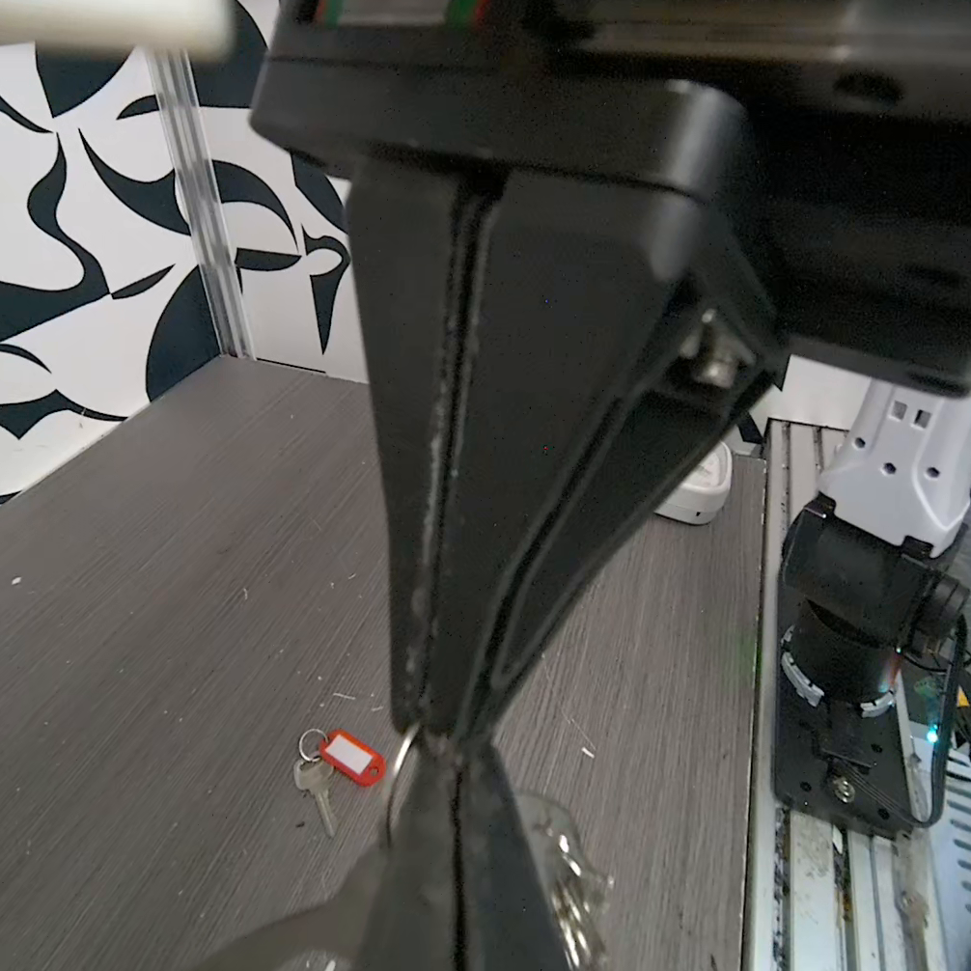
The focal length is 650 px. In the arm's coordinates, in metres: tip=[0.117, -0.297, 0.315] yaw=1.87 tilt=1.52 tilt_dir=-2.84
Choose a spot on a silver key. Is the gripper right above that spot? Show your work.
Silver key: pixel (311, 769)
Spot straight below the gripper: (449, 790)
Error right in the image ≈ -0.106 m
Error up in the image ≈ 0.202 m
Image right, in the arm's axes = (cos(yaw), sin(yaw)) = (cos(1.87), sin(1.87)) = (-0.295, 0.956)
Image up, in the arm's axes = (-sin(yaw), cos(yaw)) = (-0.956, -0.295)
Move = error right · image right + error up · image up = -0.106 · (-0.295, 0.956) + 0.202 · (-0.956, -0.295) = (-0.162, -0.161) m
Goal = tip + move = (0.117, -0.297) + (-0.162, -0.161) = (-0.045, -0.458) m
Distance to move = √((-0.162)² + (-0.161)²) = 0.228 m
Lined up (within 0.02 m)? 0.228 ≥ 0.02, so no
